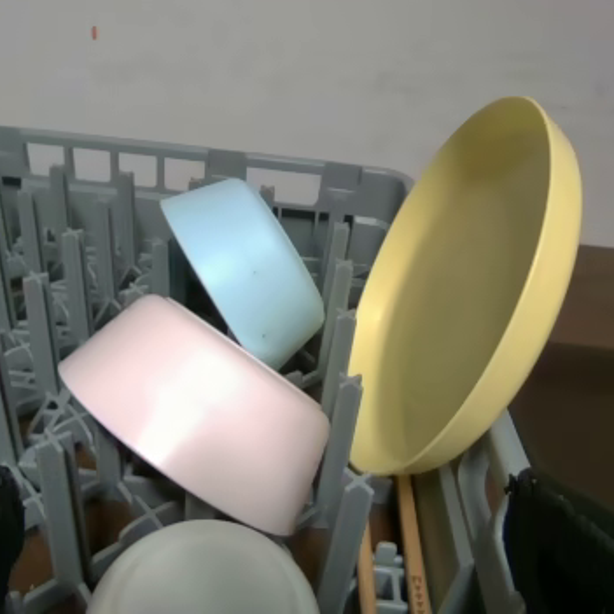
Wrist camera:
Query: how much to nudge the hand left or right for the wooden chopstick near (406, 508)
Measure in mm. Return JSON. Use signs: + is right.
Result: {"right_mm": 71}
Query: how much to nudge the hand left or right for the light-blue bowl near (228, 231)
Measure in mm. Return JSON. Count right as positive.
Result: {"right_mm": -15}
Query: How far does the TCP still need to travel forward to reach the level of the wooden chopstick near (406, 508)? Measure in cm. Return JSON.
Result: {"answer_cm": 12.8}
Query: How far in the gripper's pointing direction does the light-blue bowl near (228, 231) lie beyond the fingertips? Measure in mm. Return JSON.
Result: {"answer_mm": 199}
